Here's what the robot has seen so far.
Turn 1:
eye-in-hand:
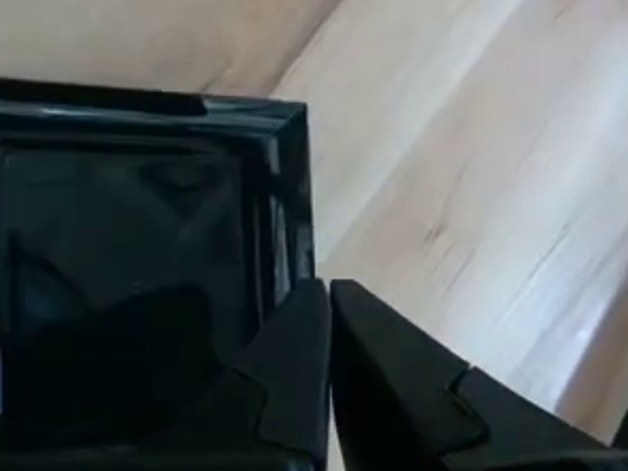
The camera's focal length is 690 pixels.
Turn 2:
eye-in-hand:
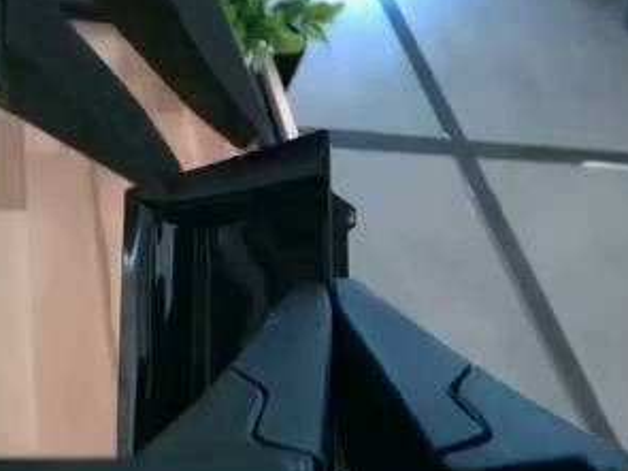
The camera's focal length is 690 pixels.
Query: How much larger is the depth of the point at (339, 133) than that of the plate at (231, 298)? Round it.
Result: 1.83 meters.
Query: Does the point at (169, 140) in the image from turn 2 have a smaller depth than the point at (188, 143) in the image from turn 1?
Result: No.
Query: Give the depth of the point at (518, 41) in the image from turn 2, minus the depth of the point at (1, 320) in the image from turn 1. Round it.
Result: 2.58 meters.
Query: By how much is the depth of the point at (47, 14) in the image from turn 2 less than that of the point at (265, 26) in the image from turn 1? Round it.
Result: 0.03 meters.
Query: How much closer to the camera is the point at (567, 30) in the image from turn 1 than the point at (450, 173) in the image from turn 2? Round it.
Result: 1.85 meters.
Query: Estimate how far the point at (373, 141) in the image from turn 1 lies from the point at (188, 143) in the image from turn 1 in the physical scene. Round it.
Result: 0.05 meters.
